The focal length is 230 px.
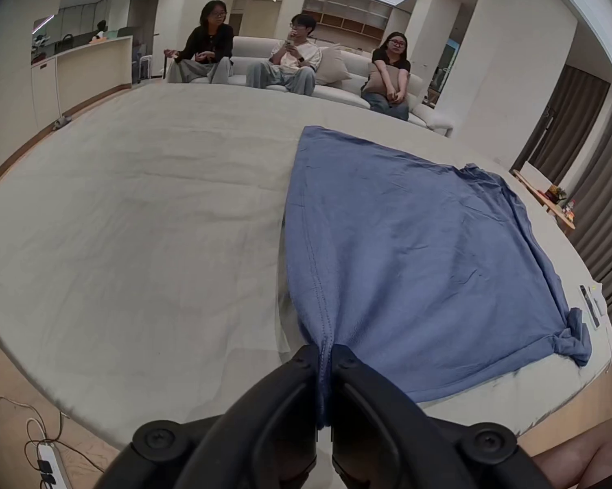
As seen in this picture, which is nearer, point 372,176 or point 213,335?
point 213,335

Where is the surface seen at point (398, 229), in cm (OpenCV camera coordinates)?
(11.2, -1.9, 26.5)

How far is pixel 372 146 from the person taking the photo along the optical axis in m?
0.481

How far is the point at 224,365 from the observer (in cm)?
16.4

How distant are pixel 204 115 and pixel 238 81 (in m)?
1.505

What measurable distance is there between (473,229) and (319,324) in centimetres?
31.9

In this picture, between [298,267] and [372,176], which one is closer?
[298,267]

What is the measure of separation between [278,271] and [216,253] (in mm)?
69

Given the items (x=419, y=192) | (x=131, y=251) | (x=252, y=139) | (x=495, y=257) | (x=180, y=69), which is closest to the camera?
(x=131, y=251)

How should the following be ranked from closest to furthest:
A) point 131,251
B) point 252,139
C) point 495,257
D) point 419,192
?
point 131,251 → point 495,257 → point 419,192 → point 252,139

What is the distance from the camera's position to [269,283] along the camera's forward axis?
0.222 meters

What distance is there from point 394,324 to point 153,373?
0.205 meters

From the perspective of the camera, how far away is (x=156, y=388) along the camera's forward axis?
0.137 meters

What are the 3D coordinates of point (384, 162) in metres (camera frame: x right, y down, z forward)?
(0.151, -0.161, 0.416)

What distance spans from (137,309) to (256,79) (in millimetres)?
1833

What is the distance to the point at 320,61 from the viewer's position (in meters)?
1.710

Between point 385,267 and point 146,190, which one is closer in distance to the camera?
point 385,267

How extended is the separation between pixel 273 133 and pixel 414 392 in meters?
0.500

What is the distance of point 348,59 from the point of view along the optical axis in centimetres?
175.1

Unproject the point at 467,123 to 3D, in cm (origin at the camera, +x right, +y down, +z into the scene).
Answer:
(132.4, -102.9, 144.1)

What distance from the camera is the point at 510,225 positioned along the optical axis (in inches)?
14.87

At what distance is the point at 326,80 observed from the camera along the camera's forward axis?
180.7 cm

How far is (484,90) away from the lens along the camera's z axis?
3.904 feet
